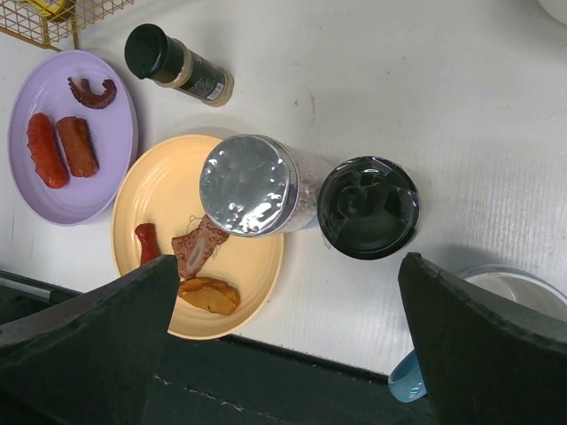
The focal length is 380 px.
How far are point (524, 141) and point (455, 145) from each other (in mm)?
49

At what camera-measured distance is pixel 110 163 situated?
0.44m

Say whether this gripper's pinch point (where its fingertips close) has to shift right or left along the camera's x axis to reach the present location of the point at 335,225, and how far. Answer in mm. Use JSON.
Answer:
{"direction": "right", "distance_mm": 29}

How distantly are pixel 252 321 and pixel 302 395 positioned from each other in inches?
3.30

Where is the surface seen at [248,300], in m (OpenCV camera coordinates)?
(-0.034, 0.086, 0.372)

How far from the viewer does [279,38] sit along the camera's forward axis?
365mm

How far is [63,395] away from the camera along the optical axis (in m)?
0.07

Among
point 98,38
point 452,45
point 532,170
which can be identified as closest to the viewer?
point 532,170

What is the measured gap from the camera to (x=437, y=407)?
111 millimetres

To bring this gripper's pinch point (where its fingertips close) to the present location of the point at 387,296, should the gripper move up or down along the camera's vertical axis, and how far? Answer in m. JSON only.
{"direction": "down", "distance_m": 0.054}

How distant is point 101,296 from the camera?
99 mm

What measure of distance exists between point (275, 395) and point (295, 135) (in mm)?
252

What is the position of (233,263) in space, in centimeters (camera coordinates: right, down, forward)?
(-5.0, 5.1, 38.1)

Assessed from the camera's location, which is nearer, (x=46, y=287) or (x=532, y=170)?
(x=532, y=170)

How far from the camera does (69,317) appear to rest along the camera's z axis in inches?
3.35

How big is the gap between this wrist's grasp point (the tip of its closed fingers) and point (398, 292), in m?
0.21

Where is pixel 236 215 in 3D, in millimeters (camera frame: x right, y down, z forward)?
(-26, 2, 213)

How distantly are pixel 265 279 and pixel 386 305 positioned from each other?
11.4 centimetres

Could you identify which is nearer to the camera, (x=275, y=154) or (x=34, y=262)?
(x=275, y=154)

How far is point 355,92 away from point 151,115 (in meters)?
0.23

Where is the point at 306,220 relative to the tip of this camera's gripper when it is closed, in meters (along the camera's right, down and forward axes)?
(0.013, -0.014, 0.098)

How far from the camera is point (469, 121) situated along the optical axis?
0.30m

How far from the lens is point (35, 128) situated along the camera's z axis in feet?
1.49

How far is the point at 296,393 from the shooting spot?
364 mm

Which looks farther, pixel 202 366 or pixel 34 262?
pixel 34 262

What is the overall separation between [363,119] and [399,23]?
0.280 feet

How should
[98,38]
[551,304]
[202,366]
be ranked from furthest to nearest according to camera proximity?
[98,38], [202,366], [551,304]
